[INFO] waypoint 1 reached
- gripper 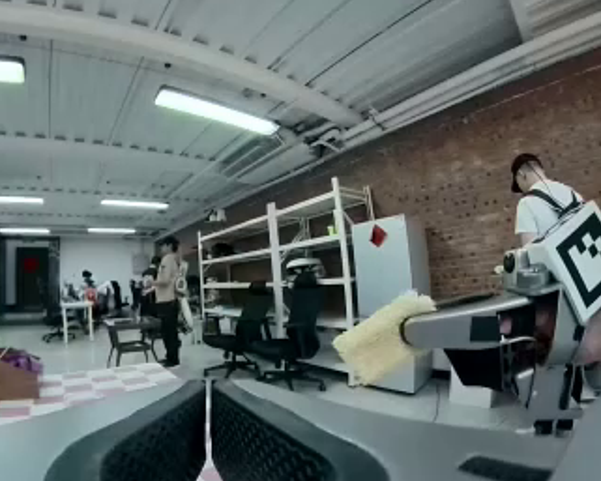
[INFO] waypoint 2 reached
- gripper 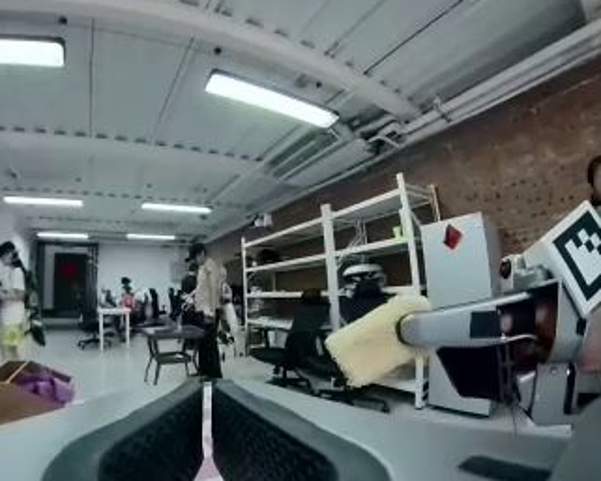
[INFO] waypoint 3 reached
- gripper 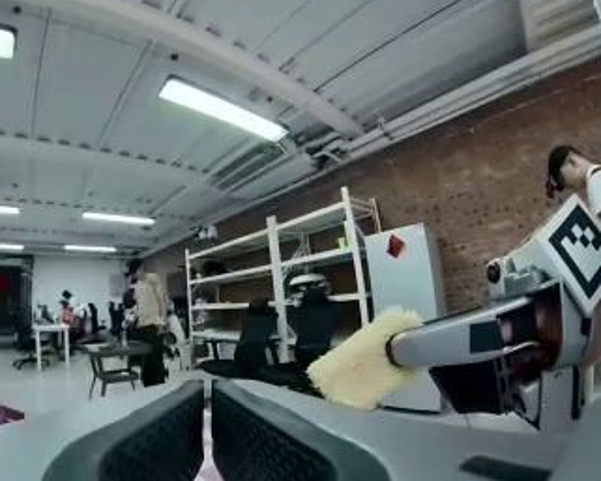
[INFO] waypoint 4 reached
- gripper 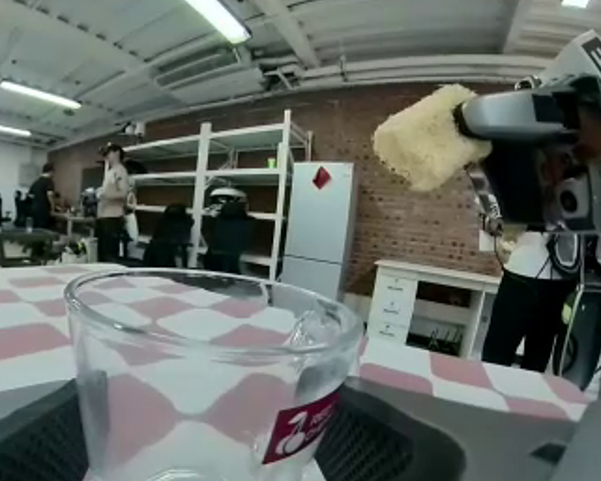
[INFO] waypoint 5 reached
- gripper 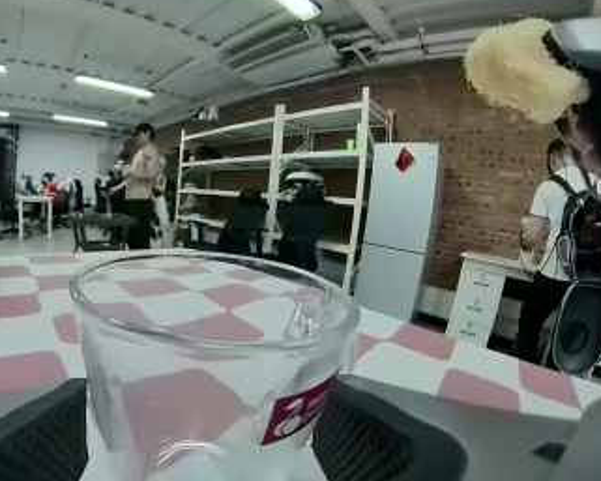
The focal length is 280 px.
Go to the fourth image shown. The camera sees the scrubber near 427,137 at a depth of 0.6 feet.
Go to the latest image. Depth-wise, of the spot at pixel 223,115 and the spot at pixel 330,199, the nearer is the spot at pixel 330,199.
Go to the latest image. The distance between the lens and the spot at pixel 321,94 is 11.2 feet.
